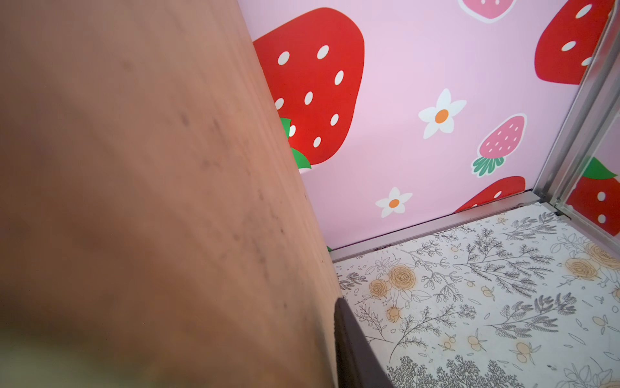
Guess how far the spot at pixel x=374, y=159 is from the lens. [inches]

approx. 13.2 inches

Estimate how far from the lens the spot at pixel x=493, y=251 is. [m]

approx. 0.339 meters

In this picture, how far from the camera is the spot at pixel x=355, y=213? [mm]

approx. 394 millimeters

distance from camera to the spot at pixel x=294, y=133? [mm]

approx. 296 millimeters

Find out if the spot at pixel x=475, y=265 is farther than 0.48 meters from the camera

no

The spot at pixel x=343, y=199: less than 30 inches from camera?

yes

